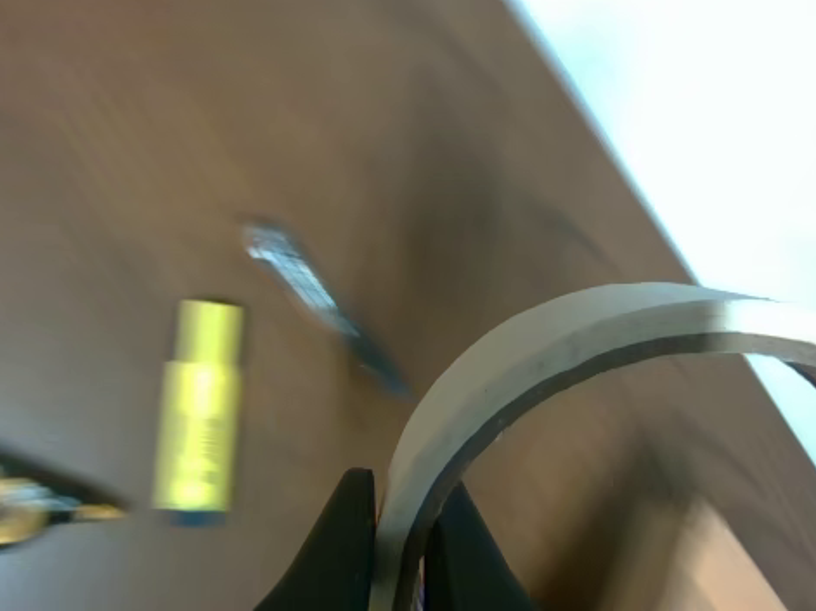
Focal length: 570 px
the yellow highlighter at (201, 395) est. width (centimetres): 4
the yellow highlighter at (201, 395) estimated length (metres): 0.12
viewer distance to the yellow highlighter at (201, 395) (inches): 12
